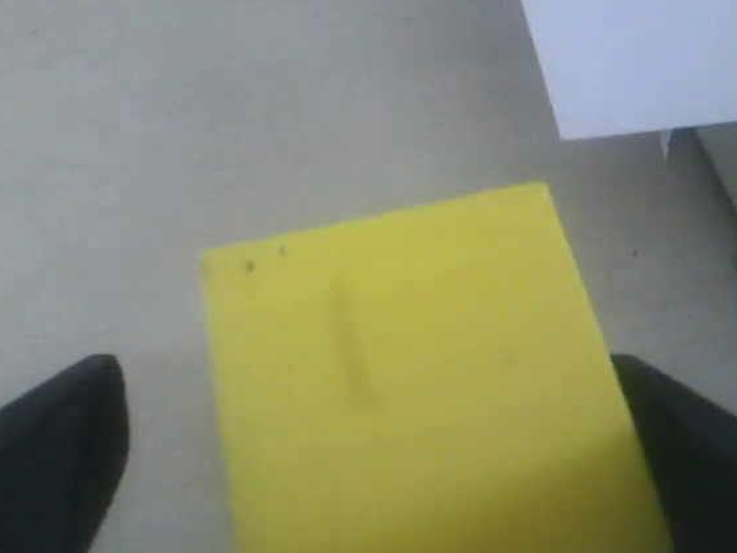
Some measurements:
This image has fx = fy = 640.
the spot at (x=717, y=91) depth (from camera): 6 inches
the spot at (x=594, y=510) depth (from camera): 4 inches
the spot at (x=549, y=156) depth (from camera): 7 inches
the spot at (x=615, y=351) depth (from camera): 6 inches
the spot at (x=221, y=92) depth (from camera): 7 inches
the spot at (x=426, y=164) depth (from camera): 7 inches
